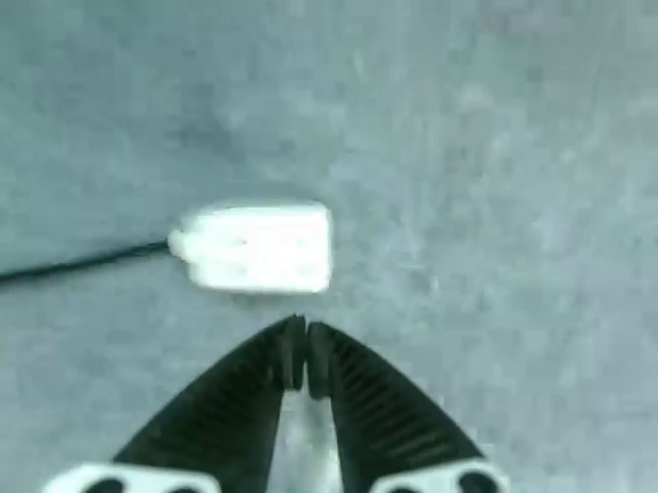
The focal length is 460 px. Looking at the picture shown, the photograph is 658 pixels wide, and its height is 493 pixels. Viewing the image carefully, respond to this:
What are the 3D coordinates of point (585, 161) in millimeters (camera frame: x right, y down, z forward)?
(92, -32, 175)

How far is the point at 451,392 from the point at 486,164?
104 millimetres

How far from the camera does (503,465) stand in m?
0.226

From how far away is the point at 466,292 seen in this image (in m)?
0.194

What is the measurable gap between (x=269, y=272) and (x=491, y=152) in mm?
95

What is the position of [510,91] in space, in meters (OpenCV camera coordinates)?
(0.061, -0.056, 0.167)

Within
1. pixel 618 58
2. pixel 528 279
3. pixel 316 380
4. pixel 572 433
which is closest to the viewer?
pixel 316 380

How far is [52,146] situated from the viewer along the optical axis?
0.179 metres

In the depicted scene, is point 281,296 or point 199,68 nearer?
point 199,68

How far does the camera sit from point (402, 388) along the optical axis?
10.3 centimetres

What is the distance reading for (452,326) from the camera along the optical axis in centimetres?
20.0

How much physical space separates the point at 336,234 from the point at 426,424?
10.5cm

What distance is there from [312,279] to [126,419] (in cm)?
12.7

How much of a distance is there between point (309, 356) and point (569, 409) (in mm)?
152

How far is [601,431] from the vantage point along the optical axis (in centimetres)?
21.7

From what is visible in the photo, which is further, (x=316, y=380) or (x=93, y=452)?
(x=93, y=452)

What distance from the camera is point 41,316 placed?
0.675 ft

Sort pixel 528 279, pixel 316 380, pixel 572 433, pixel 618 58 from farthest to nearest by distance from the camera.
pixel 572 433 → pixel 528 279 → pixel 618 58 → pixel 316 380

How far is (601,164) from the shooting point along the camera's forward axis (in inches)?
6.88

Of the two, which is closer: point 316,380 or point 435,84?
point 316,380

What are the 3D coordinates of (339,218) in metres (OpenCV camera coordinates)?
(-0.001, -0.012, 0.185)

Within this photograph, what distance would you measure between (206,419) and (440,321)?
0.128 metres

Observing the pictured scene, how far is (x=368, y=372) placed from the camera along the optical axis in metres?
0.111
